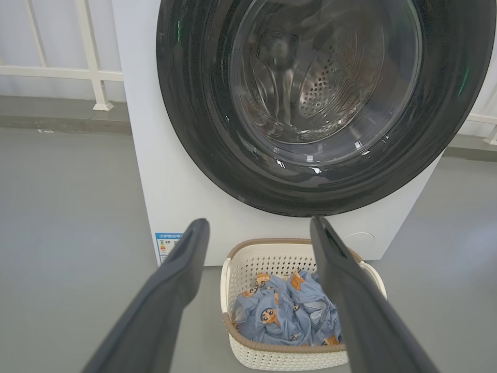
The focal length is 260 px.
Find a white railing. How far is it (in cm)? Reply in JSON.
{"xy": [91, 74], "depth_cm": 110.1}
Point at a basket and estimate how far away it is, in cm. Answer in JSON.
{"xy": [270, 255], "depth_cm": 56.5}
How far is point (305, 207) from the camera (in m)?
0.490
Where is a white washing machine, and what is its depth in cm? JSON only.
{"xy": [300, 97], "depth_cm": 45.7}
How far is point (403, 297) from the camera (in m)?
0.630
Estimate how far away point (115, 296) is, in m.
0.532
